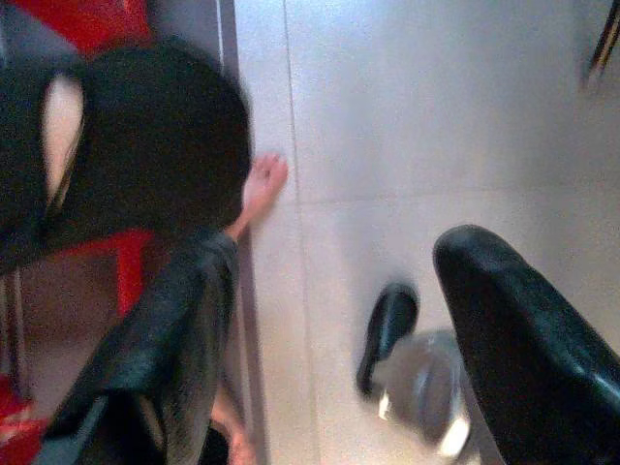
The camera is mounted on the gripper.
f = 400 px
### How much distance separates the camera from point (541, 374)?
approx. 6.1 centimeters

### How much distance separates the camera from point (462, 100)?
approx. 61.5 centimeters

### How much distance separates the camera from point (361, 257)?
approx. 62.9 centimeters

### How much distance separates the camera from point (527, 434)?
approx. 6.6 centimeters

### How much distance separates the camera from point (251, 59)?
approx. 64.9 centimeters

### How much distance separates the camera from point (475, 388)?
approx. 8.7 centimeters

